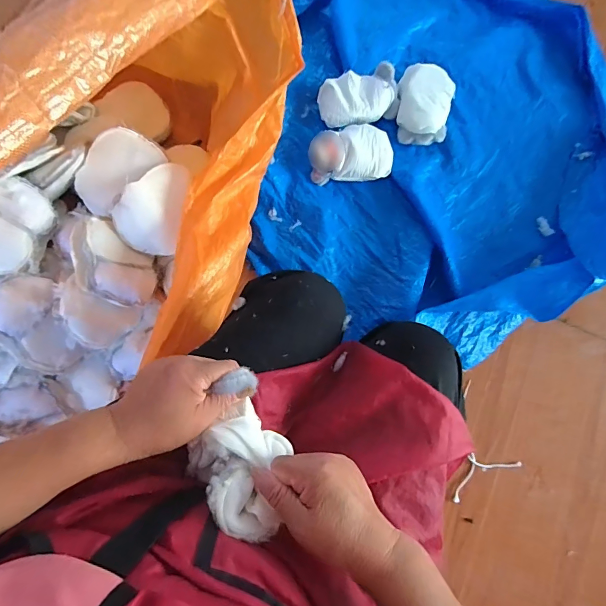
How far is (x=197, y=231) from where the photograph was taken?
678mm

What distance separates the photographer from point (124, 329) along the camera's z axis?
0.741 meters

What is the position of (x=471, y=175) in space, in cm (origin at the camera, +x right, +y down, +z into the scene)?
(38.4, -29.2, 89.1)

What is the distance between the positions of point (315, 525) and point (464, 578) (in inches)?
24.24

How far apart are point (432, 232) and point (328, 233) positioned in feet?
0.711

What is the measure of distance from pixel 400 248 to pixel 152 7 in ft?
1.931

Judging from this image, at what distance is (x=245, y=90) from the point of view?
75.2 cm

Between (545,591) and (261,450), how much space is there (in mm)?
738

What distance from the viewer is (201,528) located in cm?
31.8

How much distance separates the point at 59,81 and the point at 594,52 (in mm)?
1118

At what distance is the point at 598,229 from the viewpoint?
74.9 centimetres

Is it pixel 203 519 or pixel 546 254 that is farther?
pixel 546 254

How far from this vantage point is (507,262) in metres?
0.836

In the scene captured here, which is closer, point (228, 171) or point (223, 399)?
point (223, 399)

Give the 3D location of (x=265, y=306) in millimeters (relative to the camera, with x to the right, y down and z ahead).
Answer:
(-44, 4, 461)

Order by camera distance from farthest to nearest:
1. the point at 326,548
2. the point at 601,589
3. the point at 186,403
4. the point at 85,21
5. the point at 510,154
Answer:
the point at 510,154 > the point at 601,589 > the point at 85,21 > the point at 186,403 > the point at 326,548

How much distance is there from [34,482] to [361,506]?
25.5cm

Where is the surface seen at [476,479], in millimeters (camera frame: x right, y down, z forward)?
(335, 340, 750)

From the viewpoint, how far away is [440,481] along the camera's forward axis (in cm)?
42.0

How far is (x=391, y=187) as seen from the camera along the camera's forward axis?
0.885 meters

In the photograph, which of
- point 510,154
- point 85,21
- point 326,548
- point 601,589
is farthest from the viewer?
point 510,154

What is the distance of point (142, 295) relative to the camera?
73.2 cm

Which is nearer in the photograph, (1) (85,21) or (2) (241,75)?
(1) (85,21)
